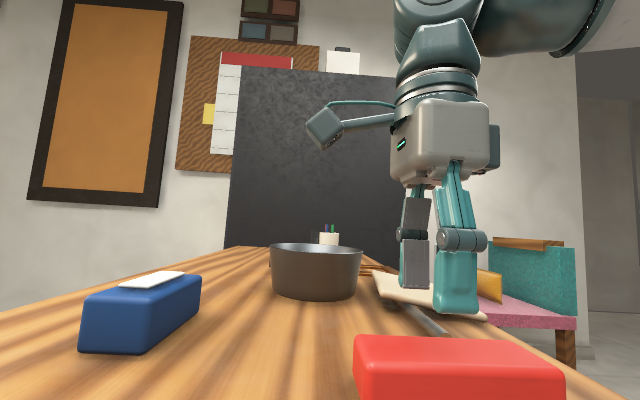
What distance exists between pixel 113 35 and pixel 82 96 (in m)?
0.526

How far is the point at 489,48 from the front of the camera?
0.213 meters

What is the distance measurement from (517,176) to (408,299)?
7.105 ft

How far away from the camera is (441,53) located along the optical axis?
0.590ft

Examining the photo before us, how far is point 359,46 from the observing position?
2.007 meters

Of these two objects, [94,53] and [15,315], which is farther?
[94,53]

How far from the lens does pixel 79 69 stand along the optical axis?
1846 millimetres

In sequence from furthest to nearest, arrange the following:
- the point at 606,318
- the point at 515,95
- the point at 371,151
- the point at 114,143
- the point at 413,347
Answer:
the point at 606,318, the point at 515,95, the point at 114,143, the point at 371,151, the point at 413,347

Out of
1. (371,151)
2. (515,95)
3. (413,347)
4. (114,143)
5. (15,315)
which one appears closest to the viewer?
(413,347)

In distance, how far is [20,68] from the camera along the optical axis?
73.95 inches

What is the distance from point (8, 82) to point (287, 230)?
2487mm

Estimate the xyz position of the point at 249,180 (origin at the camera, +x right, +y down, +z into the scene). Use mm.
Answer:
(-380, -105, 1329)

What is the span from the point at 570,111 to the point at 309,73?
220.5 centimetres

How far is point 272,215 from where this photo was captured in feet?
4.313

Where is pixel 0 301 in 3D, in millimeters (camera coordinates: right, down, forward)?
(-2213, 703, 1706)

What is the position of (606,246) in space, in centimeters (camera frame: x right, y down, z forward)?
(367.4, 59.6, 315.9)

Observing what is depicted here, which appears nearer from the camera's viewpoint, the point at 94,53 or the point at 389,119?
the point at 389,119

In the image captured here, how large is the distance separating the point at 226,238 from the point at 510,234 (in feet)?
6.727

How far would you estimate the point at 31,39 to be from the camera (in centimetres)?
190.5

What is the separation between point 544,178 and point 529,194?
186mm

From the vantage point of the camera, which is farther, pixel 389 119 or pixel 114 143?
pixel 114 143

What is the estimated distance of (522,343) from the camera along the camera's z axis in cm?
28.9

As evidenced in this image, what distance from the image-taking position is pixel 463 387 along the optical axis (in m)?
0.162
